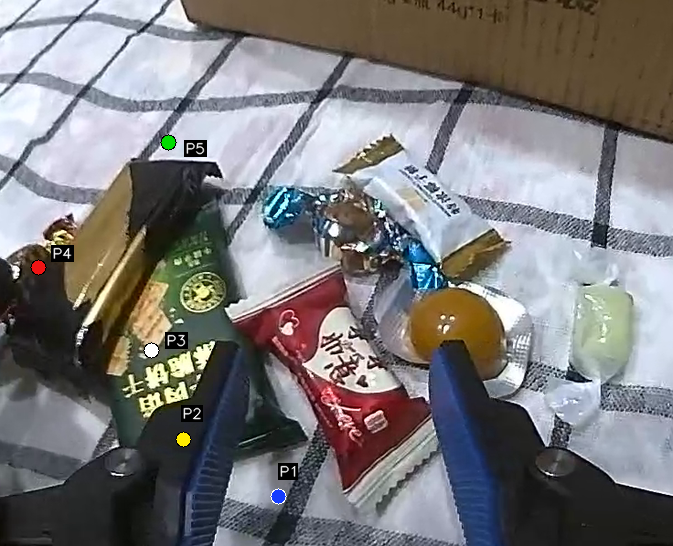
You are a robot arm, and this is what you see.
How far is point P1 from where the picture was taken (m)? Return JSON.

{"result_m": 0.140}

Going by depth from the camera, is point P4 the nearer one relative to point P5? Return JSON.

{"result": true}

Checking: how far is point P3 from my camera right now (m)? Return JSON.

{"result_m": 0.153}

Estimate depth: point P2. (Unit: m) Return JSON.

{"result_m": 0.086}

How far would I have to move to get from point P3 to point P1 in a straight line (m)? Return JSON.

{"result_m": 0.054}

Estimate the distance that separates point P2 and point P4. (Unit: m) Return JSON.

{"result_m": 0.113}

